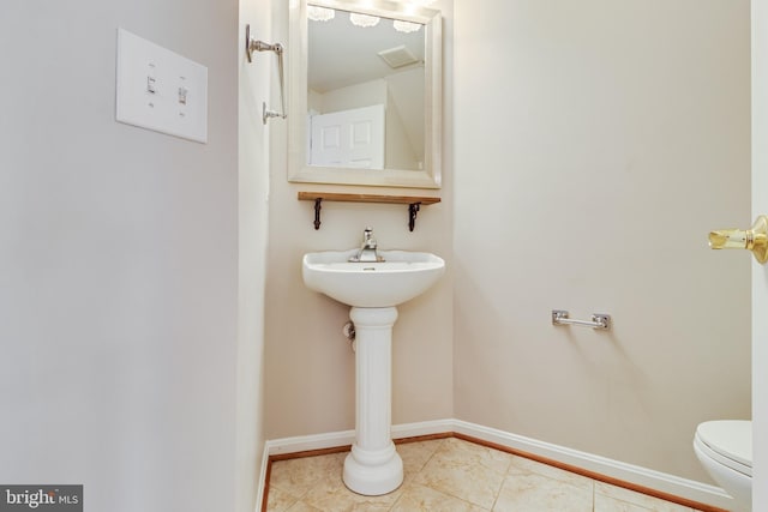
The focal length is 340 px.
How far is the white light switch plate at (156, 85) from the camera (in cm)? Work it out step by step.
Opposite edges: (118, 29), (205, 142)
Real size ≈ 21.4 cm
Size in pixels = √((205 - 118)² + (142 - 29)²) = 143 px
Distance from the camera = focal length × real size / size in pixels = 340 × 21.4 / 143 = 50.9 cm
